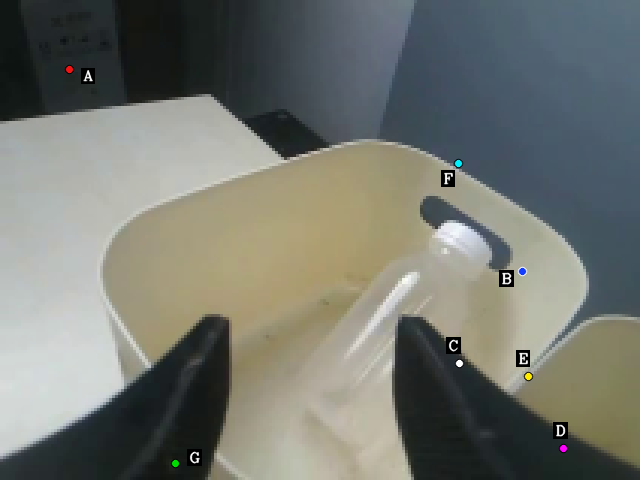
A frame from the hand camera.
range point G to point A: 51.7 inches
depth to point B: 12.3 inches
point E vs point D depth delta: 5.5 inches
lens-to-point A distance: 46.8 inches
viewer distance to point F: 29.0 inches
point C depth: 3.7 inches
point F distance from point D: 27.6 inches
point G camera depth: 2.9 inches
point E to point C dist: 5.3 inches
